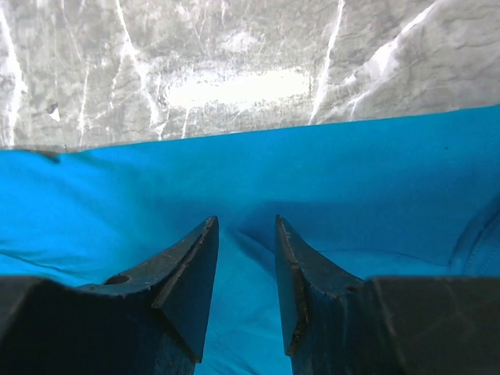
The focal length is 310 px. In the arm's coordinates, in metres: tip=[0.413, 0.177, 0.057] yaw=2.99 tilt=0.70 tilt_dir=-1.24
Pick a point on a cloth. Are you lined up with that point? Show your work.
Cloth: at (383, 194)
Spot straight below the gripper: (270, 202)
Gap right in the picture ~ 0.061 m
Gap up in the picture ~ 0.012 m
Picture right, in the arm's axes = (cos(yaw), sin(yaw)) = (cos(2.99), sin(2.99)) = (-0.989, 0.151)
Picture up, in the arm's axes = (-sin(yaw), cos(yaw)) = (-0.151, -0.989)
Move = gap right * picture right + gap up * picture up = 0.061 * (-0.989, 0.151) + 0.012 * (-0.151, -0.989) = (-0.062, -0.003) m
New position = tip + move = (0.413, 0.177) + (-0.062, -0.003) = (0.351, 0.174) m
Distance to move = sqrt((-0.062)**2 + (-0.003)**2) = 0.062 m
Lined up (within 0.02 m)? 0.062 >= 0.02, so no
